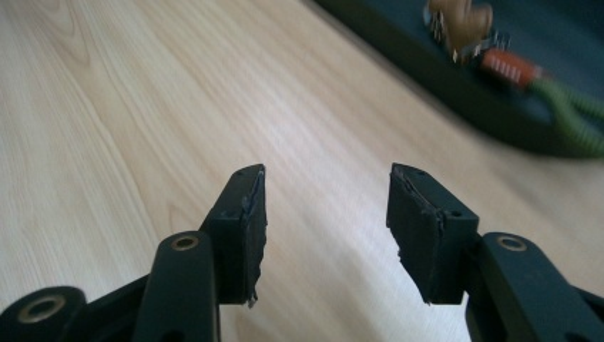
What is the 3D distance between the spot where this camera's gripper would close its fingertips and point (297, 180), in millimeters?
66

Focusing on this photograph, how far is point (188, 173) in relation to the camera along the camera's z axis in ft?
0.61

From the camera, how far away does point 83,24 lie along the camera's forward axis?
0.25 meters

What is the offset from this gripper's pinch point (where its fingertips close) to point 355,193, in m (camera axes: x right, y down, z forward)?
(0.021, 0.006, 0.059)

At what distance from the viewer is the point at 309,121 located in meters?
0.19

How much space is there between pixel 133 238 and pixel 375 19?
0.19 m

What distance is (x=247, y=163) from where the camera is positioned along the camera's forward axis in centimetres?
18.4

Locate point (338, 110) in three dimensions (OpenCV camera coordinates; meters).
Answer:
(0.023, -0.038, 0.194)

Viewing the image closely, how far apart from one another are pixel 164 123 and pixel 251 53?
78 millimetres

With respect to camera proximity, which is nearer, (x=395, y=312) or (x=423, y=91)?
(x=395, y=312)

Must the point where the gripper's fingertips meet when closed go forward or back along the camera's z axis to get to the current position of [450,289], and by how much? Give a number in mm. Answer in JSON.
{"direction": "back", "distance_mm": 38}

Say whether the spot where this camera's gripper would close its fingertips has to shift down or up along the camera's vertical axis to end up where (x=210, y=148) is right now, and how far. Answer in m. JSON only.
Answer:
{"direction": "up", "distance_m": 0.020}

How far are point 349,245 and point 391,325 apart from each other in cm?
4.1

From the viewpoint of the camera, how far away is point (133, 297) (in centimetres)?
6.3

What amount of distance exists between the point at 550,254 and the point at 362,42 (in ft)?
0.55

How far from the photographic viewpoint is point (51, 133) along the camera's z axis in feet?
0.68

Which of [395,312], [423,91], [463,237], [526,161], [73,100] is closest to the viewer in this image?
[463,237]

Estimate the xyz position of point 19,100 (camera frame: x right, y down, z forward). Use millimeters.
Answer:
(-203, -50, 221)

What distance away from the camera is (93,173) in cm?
19.0

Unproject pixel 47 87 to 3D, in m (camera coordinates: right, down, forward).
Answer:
(-0.185, -0.061, 0.224)

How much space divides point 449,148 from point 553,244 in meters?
0.07

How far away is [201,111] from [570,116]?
20.5cm

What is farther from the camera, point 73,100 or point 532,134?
point 73,100

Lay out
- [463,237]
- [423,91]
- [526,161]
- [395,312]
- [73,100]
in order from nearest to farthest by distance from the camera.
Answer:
[463,237]
[395,312]
[526,161]
[423,91]
[73,100]

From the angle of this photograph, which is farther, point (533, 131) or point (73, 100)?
point (73, 100)

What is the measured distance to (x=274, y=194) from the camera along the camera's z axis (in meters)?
0.17

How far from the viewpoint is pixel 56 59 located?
0.773ft
